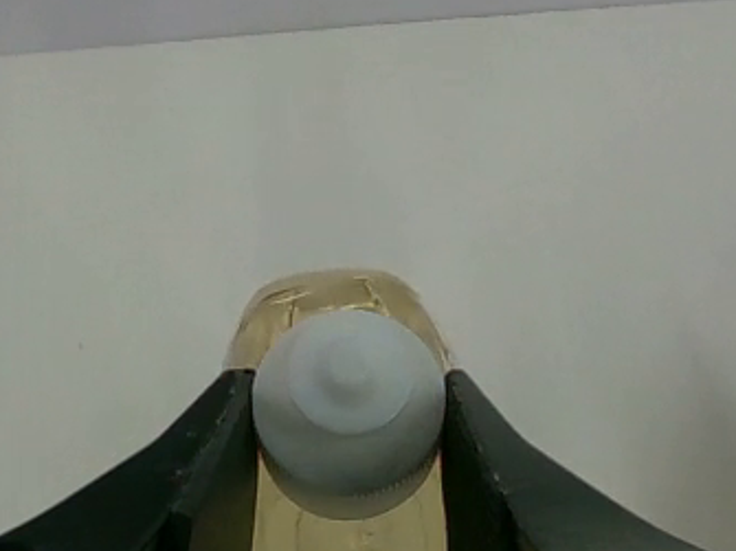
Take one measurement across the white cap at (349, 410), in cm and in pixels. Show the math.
Real span ≈ 3.2 cm
Edges: (349, 310), (349, 519)
Apparent span = 519 − 310 = 209 px
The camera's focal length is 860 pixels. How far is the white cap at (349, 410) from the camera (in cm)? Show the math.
Distance = focal length × real span ÷ apparent span = 860 × 3.2 ÷ 209 = 13.2 cm
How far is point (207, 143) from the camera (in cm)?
51.8
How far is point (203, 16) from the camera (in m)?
0.529
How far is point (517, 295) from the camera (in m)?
0.482
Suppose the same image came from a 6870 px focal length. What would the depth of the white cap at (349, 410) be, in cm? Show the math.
Distance = focal length × real span ÷ apparent span = 6870 × 3.2 ÷ 209 = 105.2 cm
